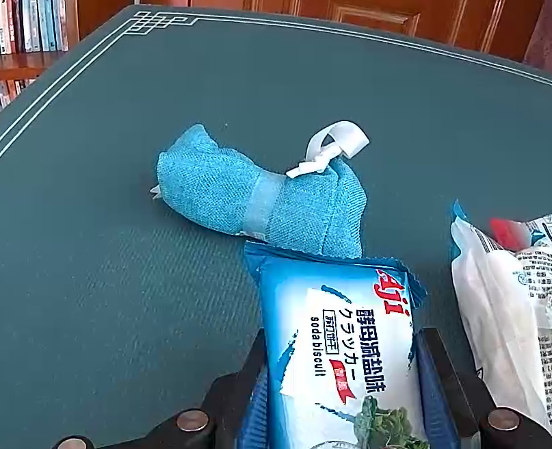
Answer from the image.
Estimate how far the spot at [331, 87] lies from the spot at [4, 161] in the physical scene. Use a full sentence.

distance from the spot at [4, 161] to the spot at [331, 87] is roughly 26.4 centimeters

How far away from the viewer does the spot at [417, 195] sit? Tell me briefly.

The spot at [417, 195] is at a depth of 25.0 centimeters.

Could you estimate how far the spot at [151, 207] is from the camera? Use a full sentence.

In camera coordinates, the spot at [151, 207] has a depth of 23.0 centimeters.

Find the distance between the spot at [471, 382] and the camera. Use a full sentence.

Seen from the camera, the spot at [471, 382] lies at a depth of 8.3 centimeters.

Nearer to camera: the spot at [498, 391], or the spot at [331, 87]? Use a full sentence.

Comparing how far the spot at [498, 391] and the spot at [331, 87] are from the camera, the nearer is the spot at [498, 391].

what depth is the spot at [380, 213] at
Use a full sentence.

From where the picture was taken, the spot at [380, 213] is about 23.6 centimeters away.

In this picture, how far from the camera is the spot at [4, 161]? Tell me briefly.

The scene depth at the spot at [4, 161] is 25.3 centimeters.

